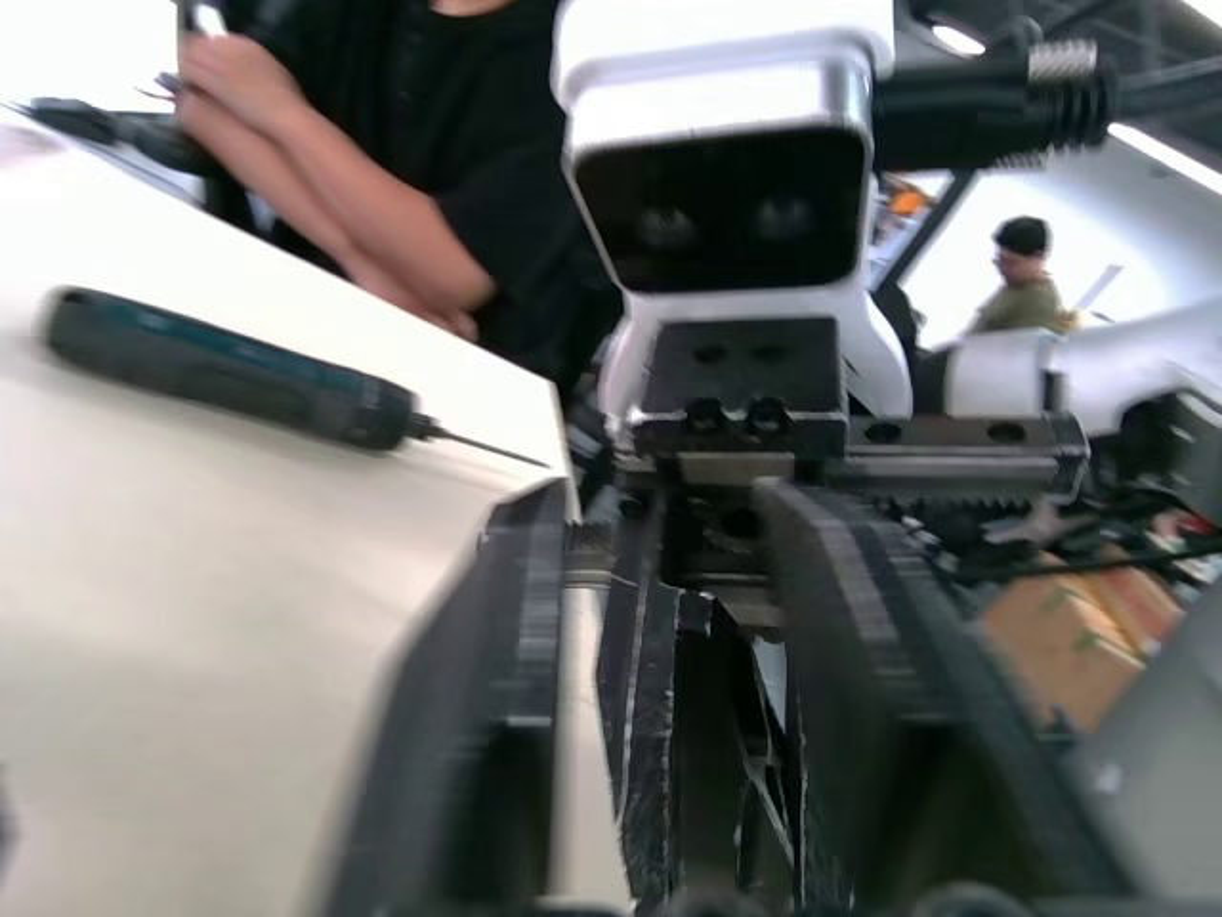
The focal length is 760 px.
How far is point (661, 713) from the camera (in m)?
0.089
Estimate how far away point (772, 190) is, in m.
0.110
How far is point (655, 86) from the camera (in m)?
0.100
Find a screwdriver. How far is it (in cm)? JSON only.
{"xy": [142, 344], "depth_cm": 35.0}
